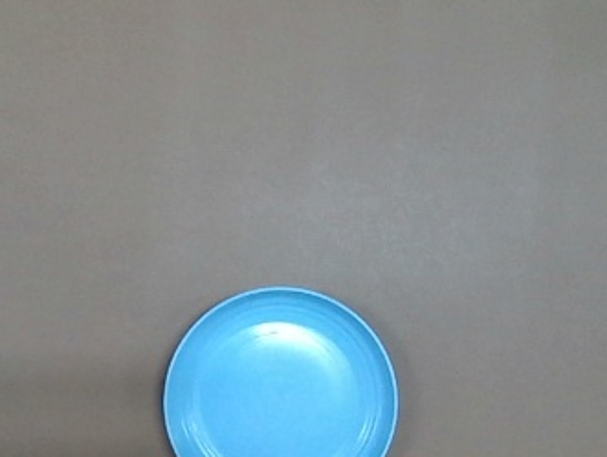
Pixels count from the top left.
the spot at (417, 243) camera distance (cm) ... 63.2
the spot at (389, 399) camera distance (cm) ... 59.8
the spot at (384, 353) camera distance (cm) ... 59.8
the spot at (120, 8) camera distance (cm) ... 62.9
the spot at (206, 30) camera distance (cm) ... 63.3
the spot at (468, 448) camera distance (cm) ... 62.0
